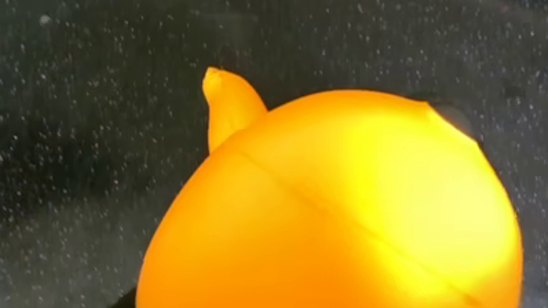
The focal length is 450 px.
**Question:** camera to the rounded orange toy located at (329,255) distance pls
**Answer:** Estimated at 67 mm.

**Question:** how far is it the rounded orange toy located at (329,255) to the surface at (10,127)
**Answer:** 183 mm

**Question:** Estimate the camera's range to the surface at (18,103).
**Answer:** About 199 mm from the camera.

**Question:** Give an estimate of the distance between the surface at (176,37) and the surface at (33,40).
**Answer:** My estimate is 65 mm.

**Question:** how far away is the surface at (10,127) from the camera in this shot
**Answer:** It's 199 mm away.

